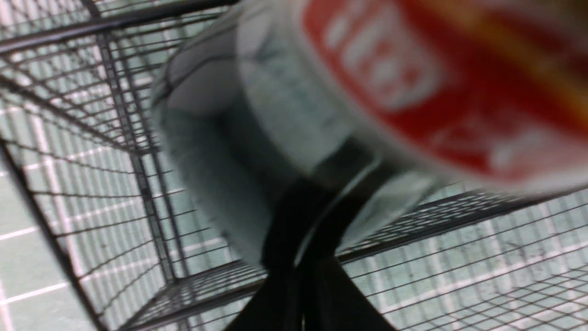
Q: Between the point at (127, 164) and the point at (266, 311), how far is it, in centimeters?
A: 24
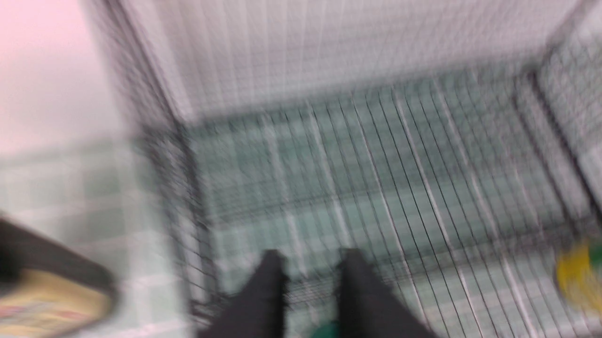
Q: Between the point at (118, 271) and the point at (264, 234), how far is it, in centimeters?
A: 13
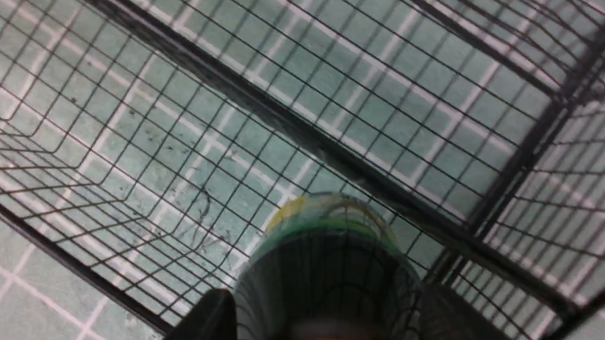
Q: Between the point at (512, 145) and the point at (190, 29), how far is it, in centimeters?
A: 18
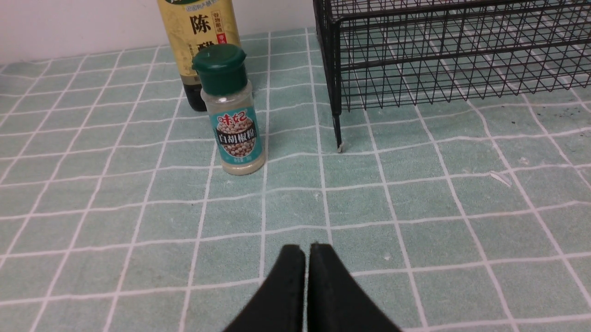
Q: Between the point at (75, 28) and the point at (380, 224), how far is it, in centimeters?
A: 48
